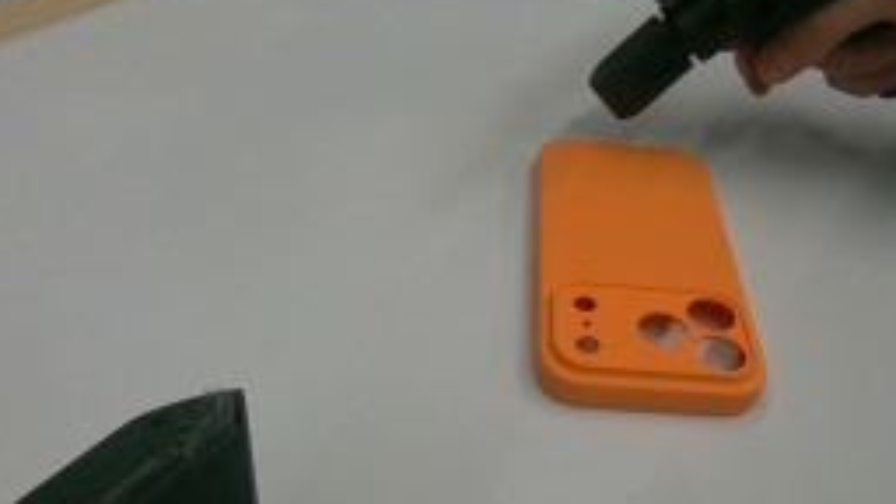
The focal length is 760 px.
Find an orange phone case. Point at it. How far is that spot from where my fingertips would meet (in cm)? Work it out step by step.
Where the fingertips would meet: pixel (621, 418), depth ~ 11.4 cm
Orange phone case: pixel (645, 334), depth ~ 25.8 cm
Ahead = object depth - fingertip depth = 25.8 - 11.4 = 14.4 cm
Right of the fingertips ~ 2.0 cm
Down from the fingertips ~ -1.9 cm
Total distance = sqrt(ahead**2 + right**2 + down**2) = sqrt(14.4**2 + 2.0**2 + (-1.9)**2) = 14.7 cm
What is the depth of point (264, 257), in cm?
27.5
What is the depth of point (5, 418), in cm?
21.3
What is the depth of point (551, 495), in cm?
21.8
